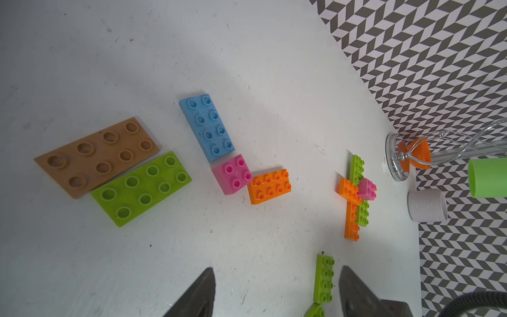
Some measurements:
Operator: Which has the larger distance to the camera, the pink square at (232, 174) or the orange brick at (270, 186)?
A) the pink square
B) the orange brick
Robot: B)
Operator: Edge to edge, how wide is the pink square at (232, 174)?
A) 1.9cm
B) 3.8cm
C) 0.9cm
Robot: B)
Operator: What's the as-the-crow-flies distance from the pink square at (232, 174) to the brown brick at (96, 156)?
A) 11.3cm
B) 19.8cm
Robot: A)
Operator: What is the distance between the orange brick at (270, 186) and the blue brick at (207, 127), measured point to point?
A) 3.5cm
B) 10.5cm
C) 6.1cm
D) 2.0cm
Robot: B)
